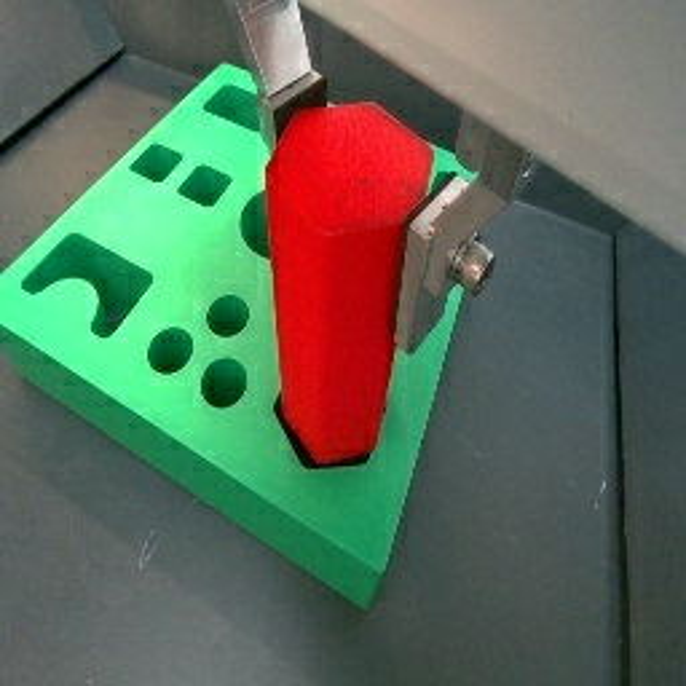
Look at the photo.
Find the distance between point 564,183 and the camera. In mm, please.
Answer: 345 millimetres.
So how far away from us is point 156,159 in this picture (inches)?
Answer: 11.4 inches.
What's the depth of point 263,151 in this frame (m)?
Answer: 0.290 metres.
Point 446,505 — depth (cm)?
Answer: 23.1 centimetres.
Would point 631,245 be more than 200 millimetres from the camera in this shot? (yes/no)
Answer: Yes.
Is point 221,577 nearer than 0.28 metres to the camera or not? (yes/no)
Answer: Yes.
